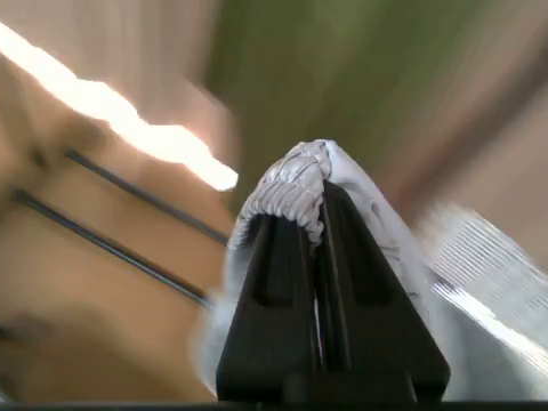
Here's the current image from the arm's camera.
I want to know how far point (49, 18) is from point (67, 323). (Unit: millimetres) around 695 millimetres
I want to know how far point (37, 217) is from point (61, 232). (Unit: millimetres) around 69 millimetres
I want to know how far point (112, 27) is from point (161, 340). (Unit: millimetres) around 680 millimetres
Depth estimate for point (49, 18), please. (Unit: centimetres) around 86.8 centimetres
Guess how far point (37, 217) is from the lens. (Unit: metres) around 0.861 metres
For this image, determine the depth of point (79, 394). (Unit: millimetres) around 701 millimetres
